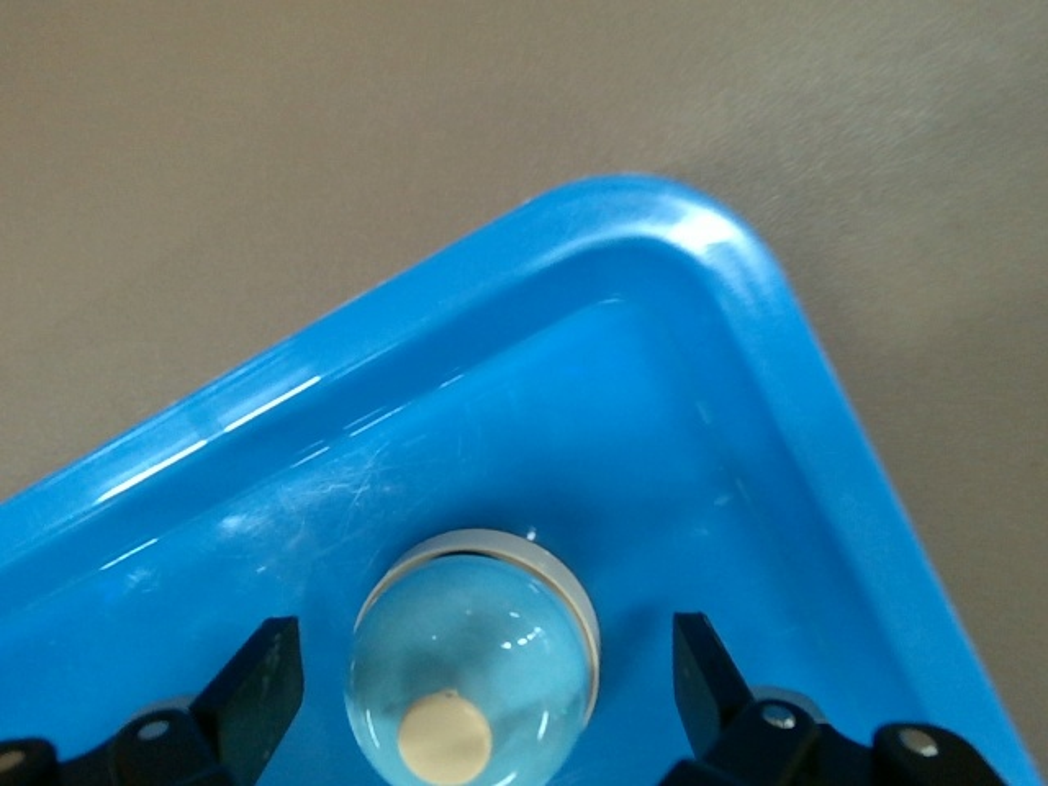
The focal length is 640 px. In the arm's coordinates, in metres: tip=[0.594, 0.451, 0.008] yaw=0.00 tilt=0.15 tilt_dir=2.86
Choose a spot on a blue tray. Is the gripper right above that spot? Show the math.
Blue tray: pixel (655, 205)
Spot straight below the gripper: (486, 626)
Error right in the image ~ 0.042 m
Error up in the image ~ 0.100 m
Image right, in the arm's axes = (cos(yaw), sin(yaw)) = (cos(0.00), sin(0.00)) = (1.000, 0.000)
Image up, in the arm's axes = (-sin(yaw), cos(yaw)) = (0.000, 1.000)
Move = error right * image right + error up * image up = 0.042 * (1.000, 0.000) + 0.100 * (0.000, 1.000) = (0.042, 0.100) m
Target = tip + move = (0.594, 0.451) + (0.042, 0.100) = (0.636, 0.551) m
Distance to move = sqrt(0.042**2 + 0.100**2) = 0.108 m
Lined up (within 0.02 m)? 0.108 >= 0.02, so no
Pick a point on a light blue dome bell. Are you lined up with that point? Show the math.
Light blue dome bell: pixel (475, 664)
Spot straight below the gripper: (486, 626)
Error right in the image ~ 0.004 m
Error up in the image ~ 0.003 m
Image right, in the arm's axes = (cos(yaw), sin(yaw)) = (cos(0.00), sin(0.00)) = (1.000, 0.000)
Image up, in the arm's axes = (-sin(yaw), cos(yaw)) = (0.000, 1.000)
Move = error right * image right + error up * image up = 0.004 * (1.000, 0.000) + 0.003 * (0.000, 1.000) = (0.004, 0.003) m
Target = tip + move = (0.594, 0.451) + (0.004, 0.003) = (0.598, 0.454) m
Distance to move = sqrt(0.004**2 + 0.003**2) = 0.005 m
Lined up (within 0.02 m)? 0.005 < 0.02, so yes
